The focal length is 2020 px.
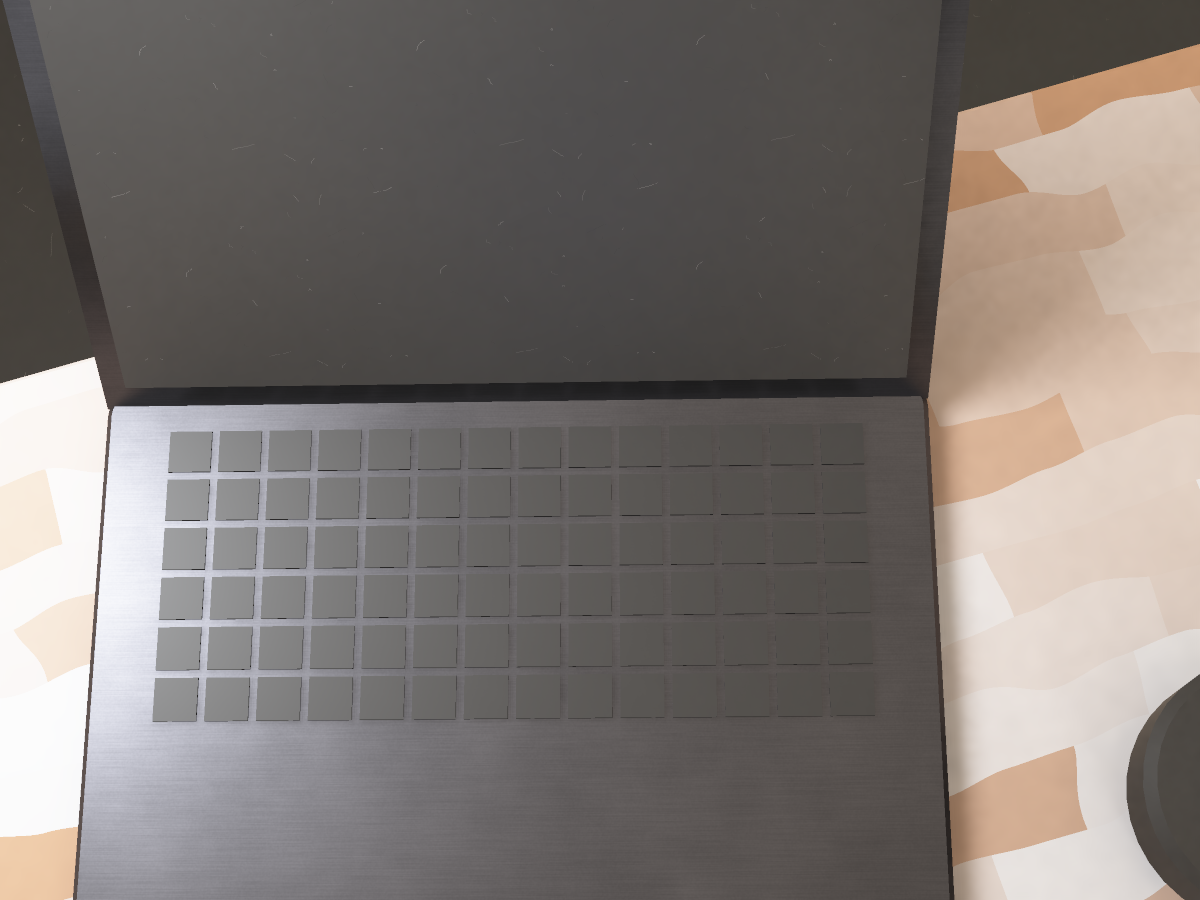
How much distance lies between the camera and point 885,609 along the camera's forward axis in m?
0.743

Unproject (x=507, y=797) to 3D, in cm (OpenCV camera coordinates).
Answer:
(-3.3, 12.5, 72.7)

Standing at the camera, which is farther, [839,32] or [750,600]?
[750,600]

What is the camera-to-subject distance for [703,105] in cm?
68.1

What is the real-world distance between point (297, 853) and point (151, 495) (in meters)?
0.147

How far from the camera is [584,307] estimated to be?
74.0cm

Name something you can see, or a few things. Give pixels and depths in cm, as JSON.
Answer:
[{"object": "laptop", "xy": [509, 443], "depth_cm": 76.5}]

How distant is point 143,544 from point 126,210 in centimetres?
12.9

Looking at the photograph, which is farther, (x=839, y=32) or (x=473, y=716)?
(x=473, y=716)

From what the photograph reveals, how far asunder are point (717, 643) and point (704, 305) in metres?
0.124

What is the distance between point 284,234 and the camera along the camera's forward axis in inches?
28.32

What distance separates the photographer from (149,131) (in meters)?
0.691

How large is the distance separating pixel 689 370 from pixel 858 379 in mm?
64

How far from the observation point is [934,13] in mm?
656

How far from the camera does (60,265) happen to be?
171.9 centimetres

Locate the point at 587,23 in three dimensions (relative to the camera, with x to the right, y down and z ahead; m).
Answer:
(-0.004, -0.139, 0.660)

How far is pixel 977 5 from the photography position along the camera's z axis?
1.763 m
